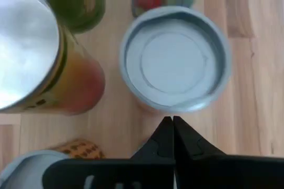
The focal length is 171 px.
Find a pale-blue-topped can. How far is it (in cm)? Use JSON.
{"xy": [174, 58], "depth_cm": 10.4}
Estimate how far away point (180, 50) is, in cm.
10.4
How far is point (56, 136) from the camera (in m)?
0.211
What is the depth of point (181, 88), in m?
0.102
